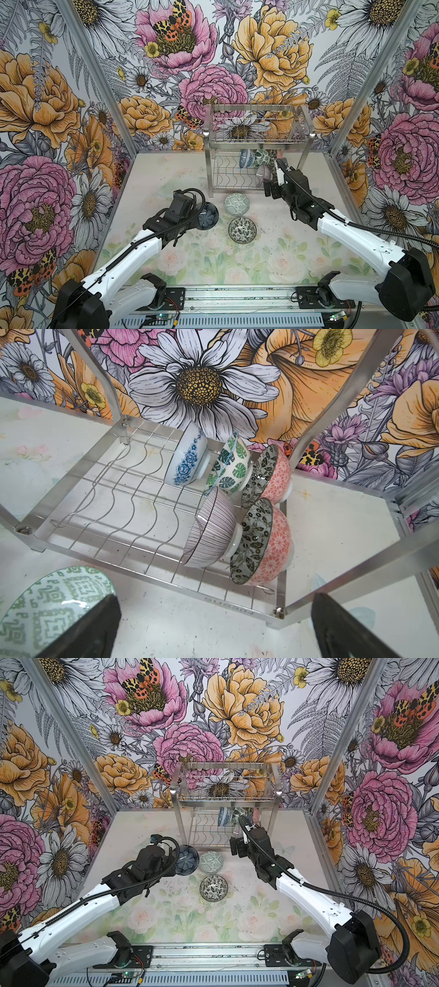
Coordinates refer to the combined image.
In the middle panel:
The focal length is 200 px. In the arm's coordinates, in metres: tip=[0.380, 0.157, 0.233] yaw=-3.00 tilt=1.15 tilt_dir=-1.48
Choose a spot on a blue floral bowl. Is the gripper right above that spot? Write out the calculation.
Blue floral bowl: at (188, 458)
Going straight down, the gripper lands at: (194, 642)
Error right in the picture ≈ -0.028 m
Error up in the picture ≈ 0.217 m
Picture right, in the arm's axes = (cos(yaw), sin(yaw)) = (cos(-3.00), sin(-3.00)) = (-0.990, -0.141)
Picture up, in the arm's axes = (-sin(yaw), cos(yaw)) = (0.141, -0.990)
Move = error right × picture right + error up × picture up = -0.028 × (-0.990, -0.141) + 0.217 × (0.141, -0.990) = (0.058, -0.211) m
New position = tip + move = (0.380, 0.157) + (0.058, -0.211) = (0.438, -0.054) m
Distance to move = √(0.058² + (-0.211)²) = 0.219 m
Lined up (within 0.02 m)? 0.219 ≥ 0.02, so no
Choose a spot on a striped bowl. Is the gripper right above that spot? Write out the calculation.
Striped bowl: at (214, 531)
Going straight down, the gripper lands at: (194, 642)
Error right in the picture ≈ 0.013 m
Error up in the picture ≈ 0.093 m
Picture right, in the arm's axes = (cos(yaw), sin(yaw)) = (cos(-3.00), sin(-3.00)) = (-0.990, -0.141)
Picture up, in the arm's axes = (-sin(yaw), cos(yaw)) = (0.141, -0.990)
Move = error right × picture right + error up × picture up = 0.013 × (-0.990, -0.141) + 0.093 × (0.141, -0.990) = (0.000, -0.094) m
New position = tip + move = (0.380, 0.157) + (0.000, -0.094) = (0.380, 0.063) m
Distance to move = √(0.000² + (-0.094)²) = 0.094 m
Lined up (within 0.02 m)? 0.094 ≥ 0.02, so no
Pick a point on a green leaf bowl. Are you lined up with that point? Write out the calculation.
Green leaf bowl: at (229, 467)
Going straight down, the gripper lands at: (194, 642)
Error right in the picture ≈ 0.038 m
Error up in the picture ≈ 0.200 m
Picture right, in the arm's axes = (cos(yaw), sin(yaw)) = (cos(-3.00), sin(-3.00)) = (-0.990, -0.141)
Picture up, in the arm's axes = (-sin(yaw), cos(yaw)) = (0.141, -0.990)
Move = error right × picture right + error up × picture up = 0.038 × (-0.990, -0.141) + 0.200 × (0.141, -0.990) = (-0.009, -0.203) m
New position = tip + move = (0.380, 0.157) + (-0.009, -0.203) = (0.371, -0.046) m
Distance to move = √((-0.009)² + (-0.203)²) = 0.203 m
Lined up (within 0.02 m)? 0.203 ≥ 0.02, so no
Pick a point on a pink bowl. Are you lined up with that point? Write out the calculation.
Pink bowl: at (269, 555)
Going straight down, the gripper lands at: (194, 642)
Error right in the picture ≈ 0.074 m
Error up in the picture ≈ 0.067 m
Picture right, in the arm's axes = (cos(yaw), sin(yaw)) = (cos(-3.00), sin(-3.00)) = (-0.990, -0.141)
Picture up, in the arm's axes = (-sin(yaw), cos(yaw)) = (0.141, -0.990)
Move = error right × picture right + error up × picture up = 0.074 × (-0.990, -0.141) + 0.067 × (0.141, -0.990) = (-0.064, -0.077) m
New position = tip + move = (0.380, 0.157) + (-0.064, -0.077) = (0.316, 0.080) m
Distance to move = √((-0.064)² + (-0.077)²) = 0.100 m
Lined up (within 0.02 m)? 0.100 ≥ 0.02, so no
